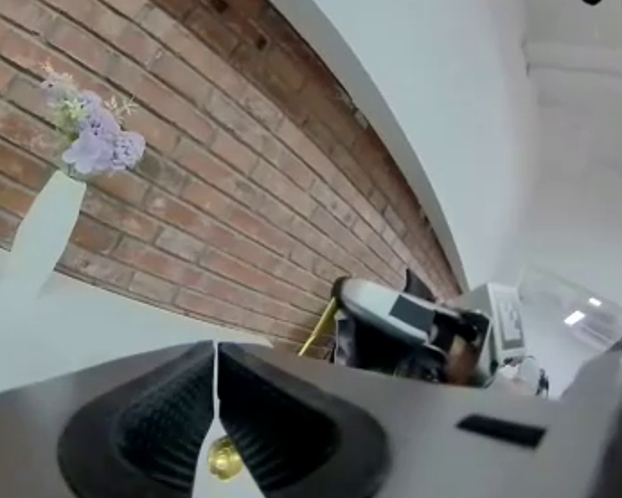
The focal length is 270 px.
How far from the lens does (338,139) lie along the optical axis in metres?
0.74

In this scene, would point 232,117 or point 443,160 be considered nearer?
point 232,117

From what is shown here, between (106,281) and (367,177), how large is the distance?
801mm

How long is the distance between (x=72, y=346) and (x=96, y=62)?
48.2cm

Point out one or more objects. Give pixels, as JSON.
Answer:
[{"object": "spoon", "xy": [223, 461]}]

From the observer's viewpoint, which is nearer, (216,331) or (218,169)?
(218,169)

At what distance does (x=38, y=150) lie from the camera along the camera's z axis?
0.921 feet

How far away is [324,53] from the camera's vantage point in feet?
1.72

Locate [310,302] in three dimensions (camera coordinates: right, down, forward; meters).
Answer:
(0.000, 0.185, 0.960)

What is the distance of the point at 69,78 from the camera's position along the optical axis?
0.623 feet

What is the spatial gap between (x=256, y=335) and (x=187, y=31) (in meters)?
0.84

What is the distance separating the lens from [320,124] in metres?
0.68

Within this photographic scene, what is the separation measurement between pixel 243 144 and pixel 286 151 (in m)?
0.12

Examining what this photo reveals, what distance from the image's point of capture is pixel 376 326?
0.23 metres

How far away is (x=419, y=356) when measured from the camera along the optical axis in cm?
24.7

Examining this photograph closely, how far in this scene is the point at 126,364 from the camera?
0.07 m

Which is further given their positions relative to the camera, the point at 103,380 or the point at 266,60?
the point at 266,60

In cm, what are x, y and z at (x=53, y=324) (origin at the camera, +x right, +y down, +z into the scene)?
(-37.8, 13.7, 29.2)
